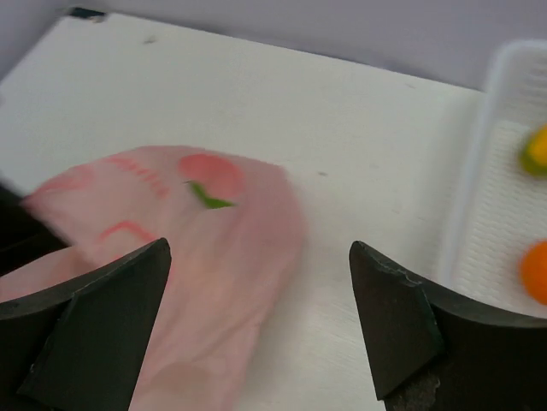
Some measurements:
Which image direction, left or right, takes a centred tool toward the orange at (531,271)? right
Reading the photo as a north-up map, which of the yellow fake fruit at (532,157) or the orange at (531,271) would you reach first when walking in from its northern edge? the yellow fake fruit
